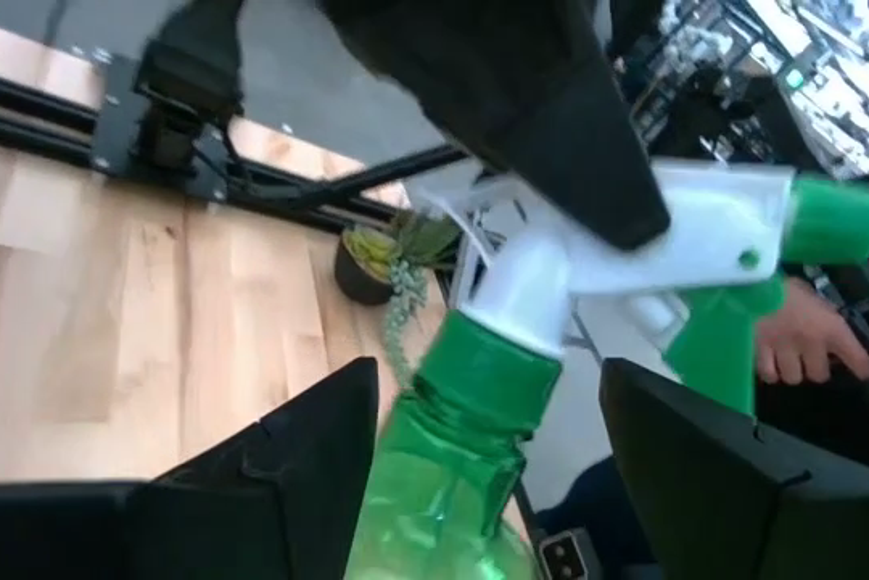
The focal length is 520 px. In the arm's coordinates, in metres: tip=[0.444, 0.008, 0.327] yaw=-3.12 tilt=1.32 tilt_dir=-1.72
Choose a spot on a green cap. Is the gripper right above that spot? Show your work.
Green cap: pixel (840, 210)
Where the gripper would land: (495, 386)
Offset right in the picture ≈ 0.033 m
Offset up in the picture ≈ 0.009 m
Picture right, in the arm's axes = (cos(yaw), sin(yaw)) = (cos(-3.12), sin(-3.12)) = (-1.000, -0.022)
Picture up, in the arm's axes = (-sin(yaw), cos(yaw)) = (0.022, -1.000)
Move = offset right · picture right + offset up · picture up = 0.033 · (-1.000, -0.022) + 0.009 · (0.022, -1.000) = (-0.033, -0.010) m
New position = tip + move = (0.444, 0.008) + (-0.033, -0.010) = (0.411, -0.002) m
Length of the move = √((-0.033)² + (-0.010)²) = 0.034 m
Lined up (within 0.02 m)? 0.034 ≥ 0.02, so no
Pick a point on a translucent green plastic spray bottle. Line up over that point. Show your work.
Translucent green plastic spray bottle: pixel (694, 287)
Where the gripper would land: (495, 386)
Offset right in the picture ≈ 0.023 m
Offset up in the picture ≈ 0.009 m
Picture right, in the arm's axes = (cos(yaw), sin(yaw)) = (cos(-3.12), sin(-3.12)) = (-1.000, -0.022)
Picture up, in the arm's axes = (-sin(yaw), cos(yaw)) = (0.022, -1.000)
Move = offset right · picture right + offset up · picture up = 0.023 · (-1.000, -0.022) + 0.009 · (0.022, -1.000) = (-0.023, -0.010) m
New position = tip + move = (0.444, 0.008) + (-0.023, -0.010) = (0.421, -0.002) m
Length of the move = √((-0.023)² + (-0.010)²) = 0.025 m
Lined up before moving (within 0.02 m)? 0.025 ≥ 0.02, so no
